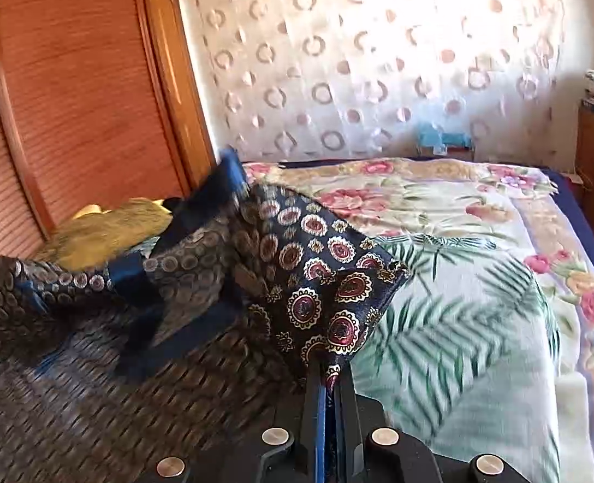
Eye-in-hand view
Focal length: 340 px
Comparing the surface at 469,53 and the surface at 178,86, the smaller distance from the camera belongs to the surface at 178,86.
The surface at 432,10 sits 4.9 ft from the camera.
Ranking the surface at 512,111 and the surface at 250,62 by depth, the farther comes out as the surface at 250,62.
